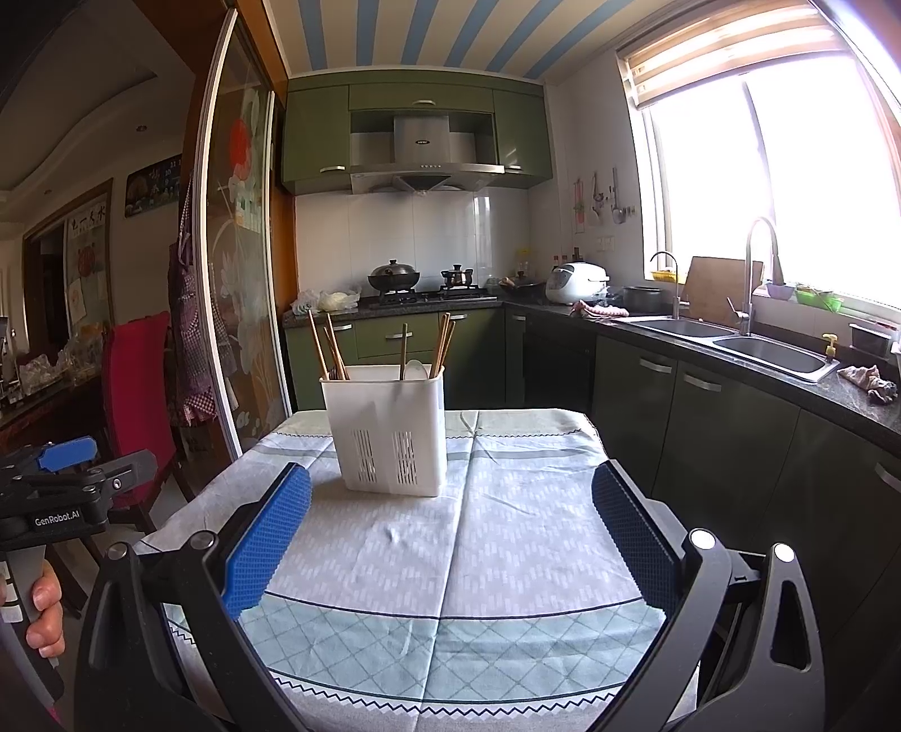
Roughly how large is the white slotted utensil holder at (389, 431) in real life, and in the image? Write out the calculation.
Physical span ≈ 16.5 cm
Edge pixels: (381, 365), (386, 492)
Apparent span = √((386 - 381)² + (492 - 365)²) = 127 px
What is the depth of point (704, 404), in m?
0.717
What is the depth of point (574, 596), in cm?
25.2
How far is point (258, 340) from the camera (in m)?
1.431
